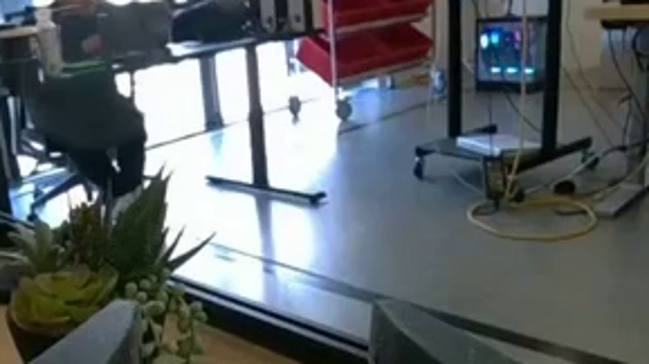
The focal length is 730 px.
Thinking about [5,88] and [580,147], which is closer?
[5,88]

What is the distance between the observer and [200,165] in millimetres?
4151

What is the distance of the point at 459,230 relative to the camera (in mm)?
3081

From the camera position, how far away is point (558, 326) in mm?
2274

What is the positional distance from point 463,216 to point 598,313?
0.938 meters

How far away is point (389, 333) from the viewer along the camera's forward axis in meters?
0.098

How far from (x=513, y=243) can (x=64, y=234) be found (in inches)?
103.66

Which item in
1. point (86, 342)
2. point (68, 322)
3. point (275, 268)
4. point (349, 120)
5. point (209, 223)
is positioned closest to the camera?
point (86, 342)

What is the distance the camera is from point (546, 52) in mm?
3422

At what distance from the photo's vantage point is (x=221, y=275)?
8.913ft

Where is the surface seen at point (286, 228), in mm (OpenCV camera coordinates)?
(-178, 201, 3192)

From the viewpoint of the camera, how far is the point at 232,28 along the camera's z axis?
10.765ft

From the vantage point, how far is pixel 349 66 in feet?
16.982

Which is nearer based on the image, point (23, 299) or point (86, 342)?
point (86, 342)

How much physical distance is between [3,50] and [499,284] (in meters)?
1.818

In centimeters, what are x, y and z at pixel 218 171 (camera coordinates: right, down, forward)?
(-59.2, -5.6, 398.5)

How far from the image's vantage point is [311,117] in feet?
16.721

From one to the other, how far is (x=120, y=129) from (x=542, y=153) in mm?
1918

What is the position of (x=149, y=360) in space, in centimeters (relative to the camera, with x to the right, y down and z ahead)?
(-10.7, 10.9, 42.7)

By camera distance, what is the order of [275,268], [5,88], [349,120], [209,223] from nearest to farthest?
[5,88] < [275,268] < [209,223] < [349,120]

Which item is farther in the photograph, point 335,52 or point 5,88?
point 335,52

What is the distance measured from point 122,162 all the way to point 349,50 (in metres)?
2.340

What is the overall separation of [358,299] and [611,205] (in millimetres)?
1287
